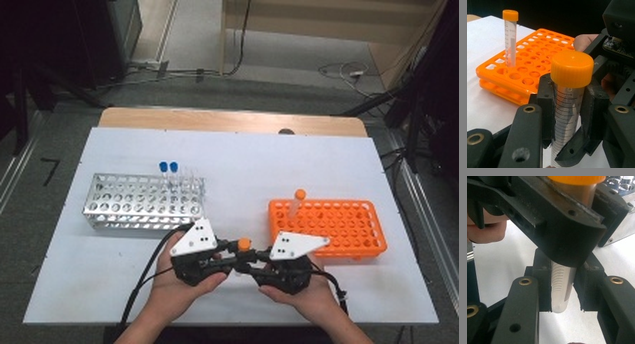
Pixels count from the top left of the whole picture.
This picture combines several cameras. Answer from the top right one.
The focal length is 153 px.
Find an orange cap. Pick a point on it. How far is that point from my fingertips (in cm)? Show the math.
Where the fingertips would meet: at (563, 86), depth ≈ 11.2 cm
Orange cap: at (571, 68), depth ≈ 7.7 cm
Forward = object depth - fingertip depth = 7.7 - 11.2 = -3.5 cm
Right of the fingertips ≈ 0.1 cm
Down from the fingertips ≈ -1.0 cm
Straight-line distance = √(forward² + right² + down²) = √((-3.5)² + 0.1² + (-1.0)²) = 3.6 cm
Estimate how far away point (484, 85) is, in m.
0.24
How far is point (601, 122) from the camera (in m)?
0.08
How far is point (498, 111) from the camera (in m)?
0.23
